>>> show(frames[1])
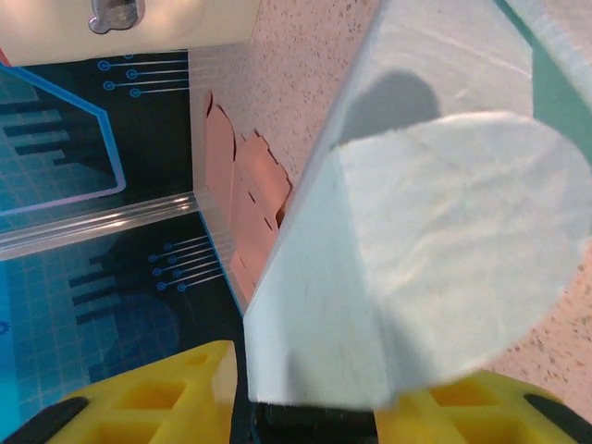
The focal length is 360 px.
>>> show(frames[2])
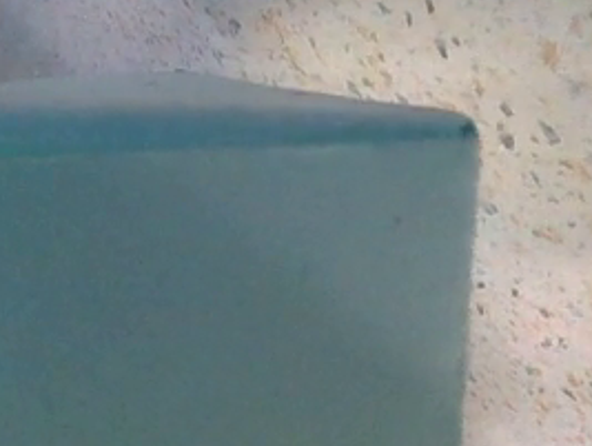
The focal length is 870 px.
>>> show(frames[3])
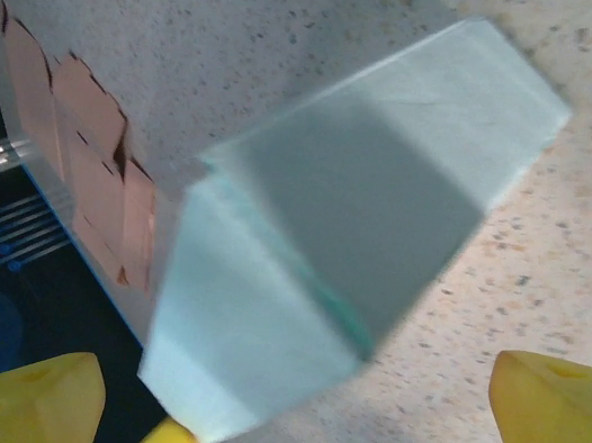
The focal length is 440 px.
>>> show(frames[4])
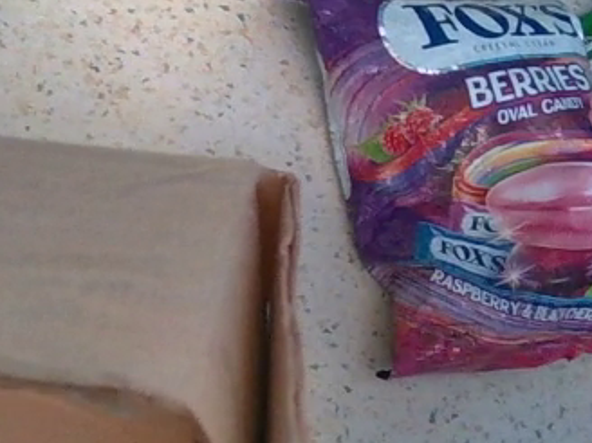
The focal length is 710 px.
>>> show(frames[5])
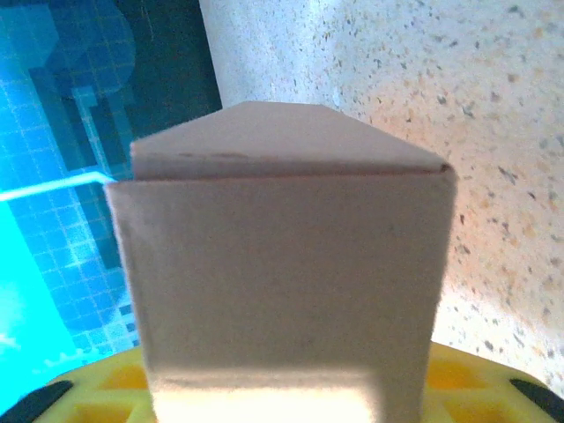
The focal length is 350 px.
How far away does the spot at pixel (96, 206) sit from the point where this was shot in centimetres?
Estimated at 65.0 cm.

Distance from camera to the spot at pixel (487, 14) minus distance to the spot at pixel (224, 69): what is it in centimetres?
I'd say -40.9 cm.

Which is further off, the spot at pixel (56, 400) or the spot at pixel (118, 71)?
The spot at pixel (118, 71) is further.

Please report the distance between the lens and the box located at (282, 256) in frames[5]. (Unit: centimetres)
Roughly 4.6 cm.

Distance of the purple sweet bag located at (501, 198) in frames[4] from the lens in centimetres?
Roughly 24.9 cm from the viewpoint.

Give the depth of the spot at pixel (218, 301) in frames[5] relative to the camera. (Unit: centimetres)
About 4.8 cm.

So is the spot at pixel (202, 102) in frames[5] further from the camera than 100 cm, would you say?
No

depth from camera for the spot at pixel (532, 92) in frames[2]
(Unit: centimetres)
12.3 cm or so.

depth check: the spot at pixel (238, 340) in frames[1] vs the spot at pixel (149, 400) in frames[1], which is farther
It would be the spot at pixel (238, 340) in frames[1].

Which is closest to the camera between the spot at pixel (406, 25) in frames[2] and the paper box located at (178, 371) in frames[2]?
The paper box located at (178, 371) in frames[2] is nearer the lens.

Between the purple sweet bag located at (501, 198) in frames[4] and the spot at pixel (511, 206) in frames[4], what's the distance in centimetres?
Straight line: 0.4 cm.

